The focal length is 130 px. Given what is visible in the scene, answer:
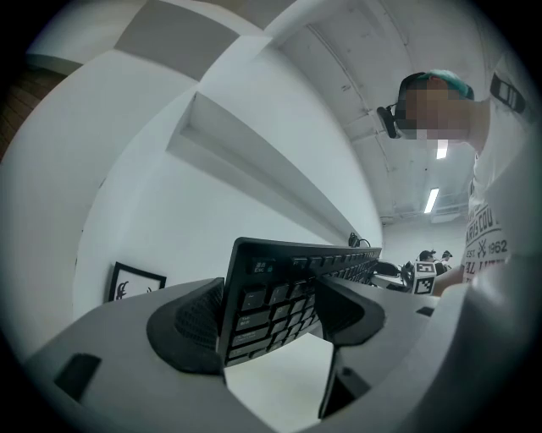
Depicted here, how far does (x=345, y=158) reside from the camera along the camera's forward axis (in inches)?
44.14

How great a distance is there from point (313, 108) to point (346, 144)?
0.879 metres

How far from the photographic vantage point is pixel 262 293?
8.8 centimetres

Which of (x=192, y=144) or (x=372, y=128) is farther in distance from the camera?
(x=372, y=128)

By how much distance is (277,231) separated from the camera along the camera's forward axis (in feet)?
2.041

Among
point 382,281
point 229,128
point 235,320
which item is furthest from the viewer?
point 229,128

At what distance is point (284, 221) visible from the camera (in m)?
0.663

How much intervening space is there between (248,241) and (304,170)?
54.7 centimetres

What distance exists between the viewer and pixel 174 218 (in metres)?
0.342

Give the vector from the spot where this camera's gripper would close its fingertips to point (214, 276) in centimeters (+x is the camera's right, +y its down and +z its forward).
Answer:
(-20.5, 15.6, 28.4)

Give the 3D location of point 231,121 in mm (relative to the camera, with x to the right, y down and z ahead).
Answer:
(-136, -320, 365)

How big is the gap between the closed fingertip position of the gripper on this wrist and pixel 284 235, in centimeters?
54.2

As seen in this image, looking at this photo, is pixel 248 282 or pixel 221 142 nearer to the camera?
pixel 248 282

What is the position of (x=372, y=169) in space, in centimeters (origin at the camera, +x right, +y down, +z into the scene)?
(201.1, -92.7, 209.9)

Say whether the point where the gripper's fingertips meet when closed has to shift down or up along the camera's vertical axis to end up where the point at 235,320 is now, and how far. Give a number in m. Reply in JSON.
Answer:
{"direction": "down", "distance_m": 0.029}

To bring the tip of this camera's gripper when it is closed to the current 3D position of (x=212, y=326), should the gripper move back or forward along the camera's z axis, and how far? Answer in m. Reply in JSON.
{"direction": "back", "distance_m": 0.035}

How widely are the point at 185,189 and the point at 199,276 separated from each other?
0.960 feet

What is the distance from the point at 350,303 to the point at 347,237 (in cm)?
141.8

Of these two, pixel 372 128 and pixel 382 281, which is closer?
pixel 382 281

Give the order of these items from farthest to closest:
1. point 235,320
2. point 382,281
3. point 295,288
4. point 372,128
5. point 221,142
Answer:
point 372,128 > point 221,142 > point 382,281 > point 295,288 > point 235,320

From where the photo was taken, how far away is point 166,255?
0.308m

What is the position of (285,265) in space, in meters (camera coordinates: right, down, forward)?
(0.011, 0.039, 0.097)

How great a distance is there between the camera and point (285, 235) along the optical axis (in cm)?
65.5

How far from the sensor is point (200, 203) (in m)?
0.405

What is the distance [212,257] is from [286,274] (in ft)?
1.264

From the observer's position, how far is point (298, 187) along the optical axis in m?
0.652

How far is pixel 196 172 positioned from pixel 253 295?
0.463 m
